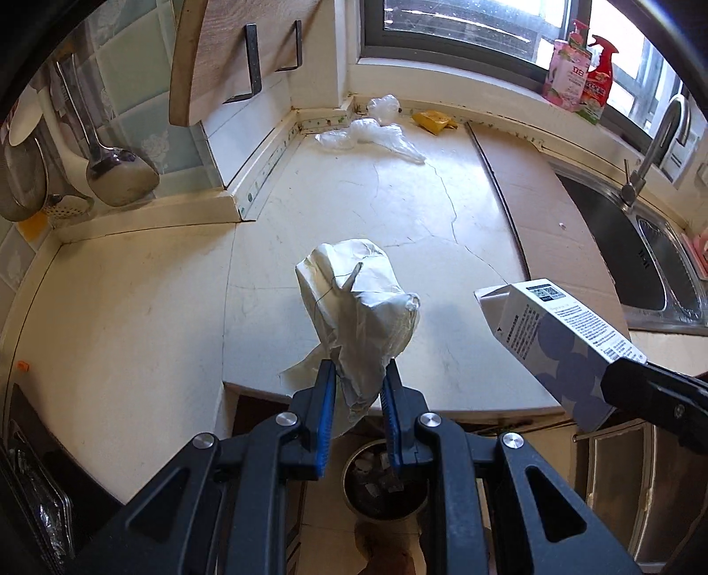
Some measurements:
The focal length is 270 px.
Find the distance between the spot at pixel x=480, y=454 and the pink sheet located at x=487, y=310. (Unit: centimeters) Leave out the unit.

No pink sheet in view.

The spot at pixel x=352, y=200 closer than the spot at pixel x=353, y=511? (Y/N)

Y.

Let me know the depth of the spot at pixel x=352, y=148. (Unit: centimeters) Leave out the unit.

37.4

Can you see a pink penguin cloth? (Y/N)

N.

Say the depth of the yellow wrapper. (Unit: centimeters) Leave out the unit.

39.6

